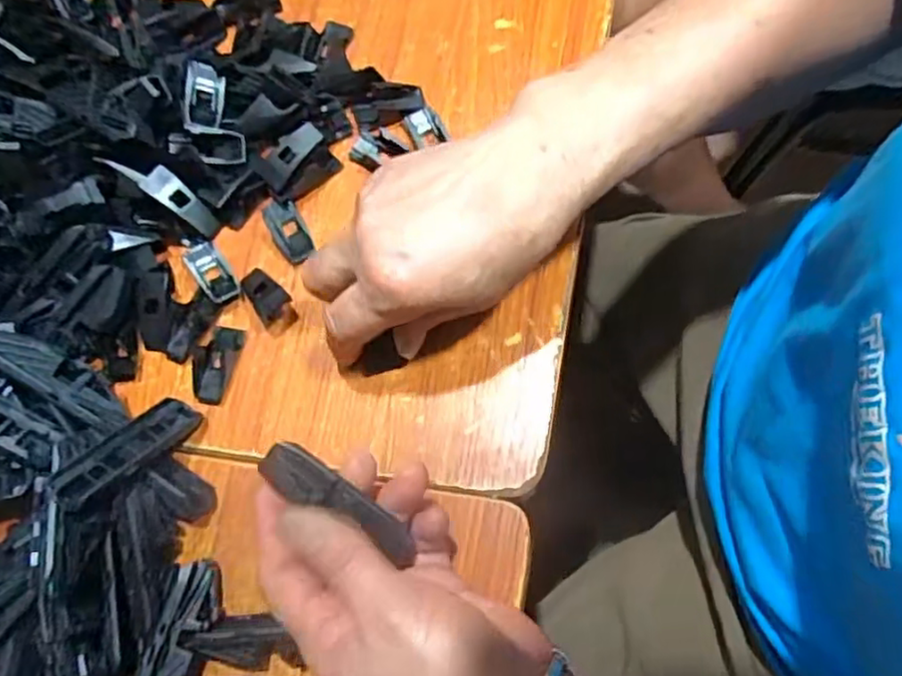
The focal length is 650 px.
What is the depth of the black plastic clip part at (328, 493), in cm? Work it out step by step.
Opposite edges: (265, 455), (415, 559)
Physical size ≈ 8.1 cm
Size in the image = √((415 - 265)² + (559 - 455)²) = 183 px
Depth = focal length × physical size / size in the image = 650 × 8.1 / 183 = 28.8 cm
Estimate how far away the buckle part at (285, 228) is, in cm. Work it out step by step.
Opposite edges: (271, 200), (303, 263)
Physical size ≈ 3.9 cm
Size in the image = √((303 - 271)² + (263 - 200)²) = 71 px
Depth = focal length × physical size / size in the image = 650 × 3.9 / 71 = 35.7 cm
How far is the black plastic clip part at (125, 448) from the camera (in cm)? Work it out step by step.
Opposite edges: (56, 498), (193, 409)
Physical size ≈ 8.0 cm
Size in the image = √((193 - 56)² + (498 - 409)²) = 163 px
Depth = focal length × physical size / size in the image = 650 × 8.0 / 163 = 31.9 cm
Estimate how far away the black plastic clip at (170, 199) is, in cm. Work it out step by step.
Opposite edges: (100, 158), (211, 238)
Physical size ≈ 7.4 cm
Size in the image = √((211 - 100)² + (238 - 158)²) = 137 px
Depth = focal length × physical size / size in the image = 650 × 7.4 / 137 = 35.1 cm
